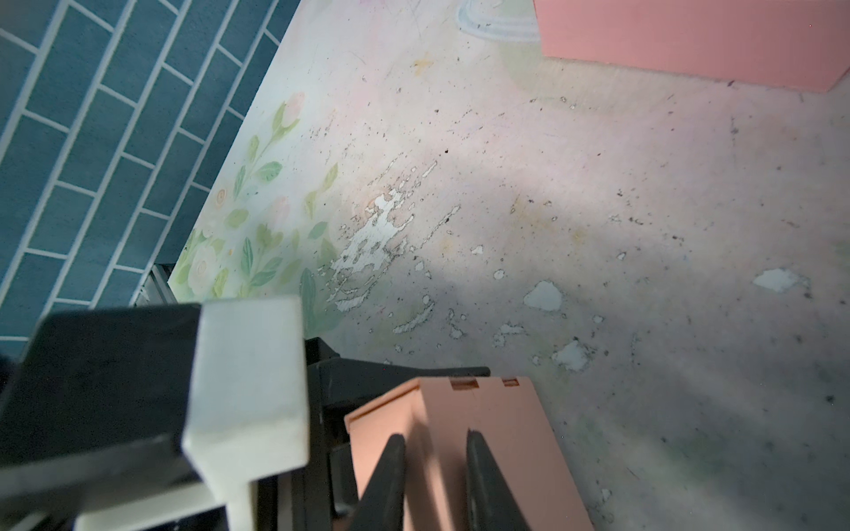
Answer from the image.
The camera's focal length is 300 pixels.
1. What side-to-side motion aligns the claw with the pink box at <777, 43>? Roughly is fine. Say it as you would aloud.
one hundred fifty-eight millimetres right
